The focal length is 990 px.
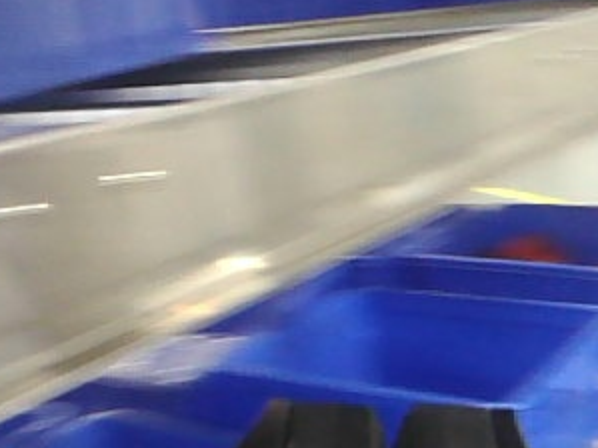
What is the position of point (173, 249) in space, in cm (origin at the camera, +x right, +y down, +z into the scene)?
(-5.7, 1.2, 45.7)

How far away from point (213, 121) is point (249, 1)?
1.122 m

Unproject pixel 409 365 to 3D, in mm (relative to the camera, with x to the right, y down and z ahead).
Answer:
(139, 178, 1234)

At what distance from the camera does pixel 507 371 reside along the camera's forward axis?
44.33 inches

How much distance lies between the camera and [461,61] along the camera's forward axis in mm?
648

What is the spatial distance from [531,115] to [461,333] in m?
0.487

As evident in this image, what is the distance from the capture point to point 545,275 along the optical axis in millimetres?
1307

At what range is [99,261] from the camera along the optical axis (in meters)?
0.424

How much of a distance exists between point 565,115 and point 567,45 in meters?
0.054

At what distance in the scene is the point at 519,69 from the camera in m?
0.709

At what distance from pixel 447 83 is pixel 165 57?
36.1cm

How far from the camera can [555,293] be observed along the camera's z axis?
4.266 feet

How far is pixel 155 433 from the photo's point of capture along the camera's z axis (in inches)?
38.83

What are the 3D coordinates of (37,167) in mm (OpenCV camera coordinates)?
(-101, -22, 394)

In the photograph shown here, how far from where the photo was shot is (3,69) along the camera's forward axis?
81.9 centimetres

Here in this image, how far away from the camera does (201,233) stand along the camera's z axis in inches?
18.53
